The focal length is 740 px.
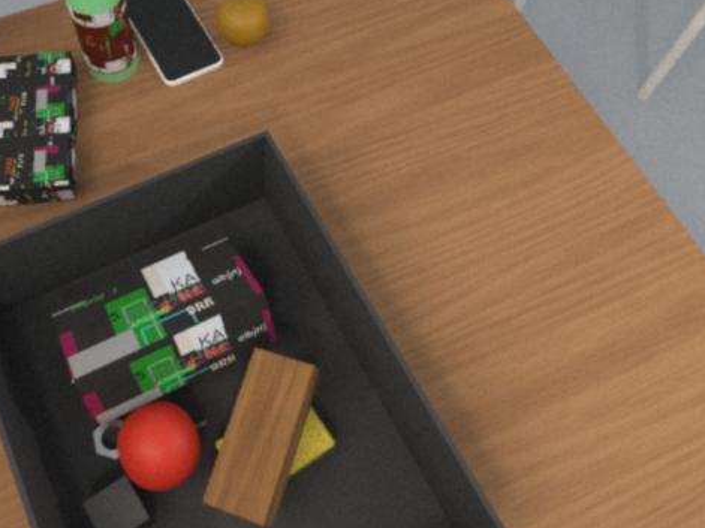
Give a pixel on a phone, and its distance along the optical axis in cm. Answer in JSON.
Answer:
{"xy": [171, 32], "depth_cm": 83.6}

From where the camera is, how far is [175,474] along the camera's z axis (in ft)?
1.946

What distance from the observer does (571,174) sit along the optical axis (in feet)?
2.701

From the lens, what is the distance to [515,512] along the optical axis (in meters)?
0.676

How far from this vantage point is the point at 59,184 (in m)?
0.713

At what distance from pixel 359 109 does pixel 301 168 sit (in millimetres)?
102

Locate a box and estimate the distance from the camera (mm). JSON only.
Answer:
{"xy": [29, 130], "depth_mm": 733}

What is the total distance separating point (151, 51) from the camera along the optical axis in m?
0.822

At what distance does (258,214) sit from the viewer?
759 millimetres

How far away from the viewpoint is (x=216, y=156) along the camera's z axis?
64.9 centimetres

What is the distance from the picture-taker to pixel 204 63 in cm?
82.2

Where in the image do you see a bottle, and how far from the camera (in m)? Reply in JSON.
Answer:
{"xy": [98, 6], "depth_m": 0.701}

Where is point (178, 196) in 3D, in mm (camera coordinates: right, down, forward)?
(-162, -63, 675)

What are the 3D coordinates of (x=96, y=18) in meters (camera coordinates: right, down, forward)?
(-0.258, -0.248, 0.714)

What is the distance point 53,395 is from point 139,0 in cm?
47.5

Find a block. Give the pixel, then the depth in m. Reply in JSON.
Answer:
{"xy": [262, 437], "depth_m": 0.597}

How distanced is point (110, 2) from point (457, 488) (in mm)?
551
